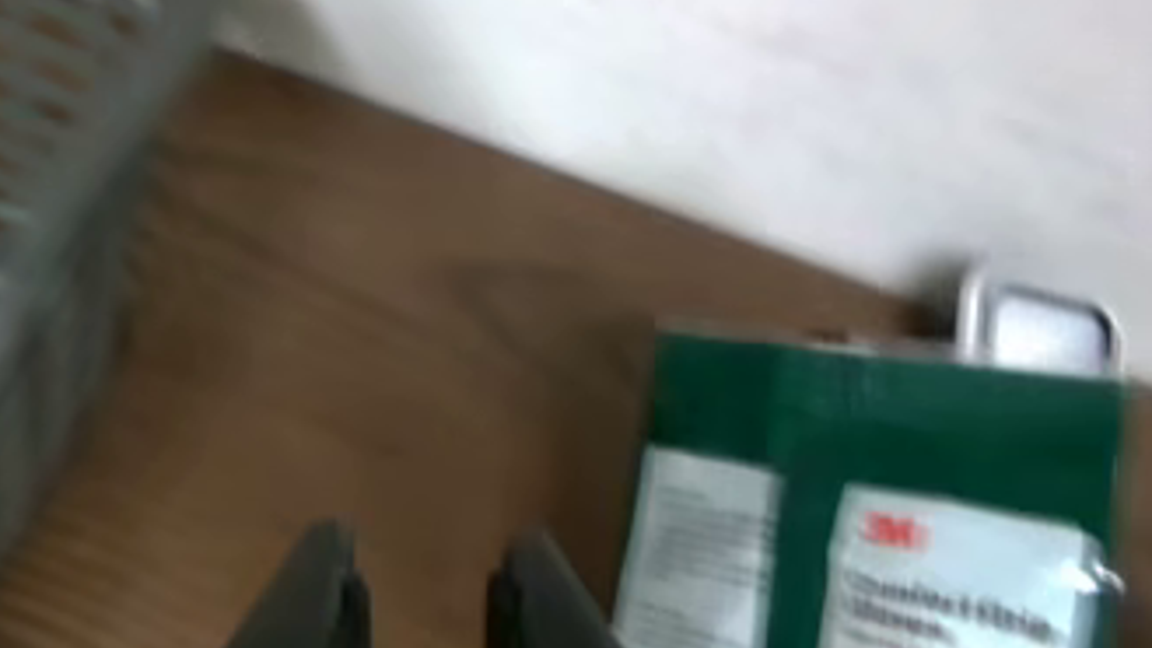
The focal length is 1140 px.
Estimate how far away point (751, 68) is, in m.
0.589
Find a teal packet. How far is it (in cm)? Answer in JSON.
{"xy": [870, 586], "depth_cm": 31.9}
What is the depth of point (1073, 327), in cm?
57.6
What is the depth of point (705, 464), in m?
0.356
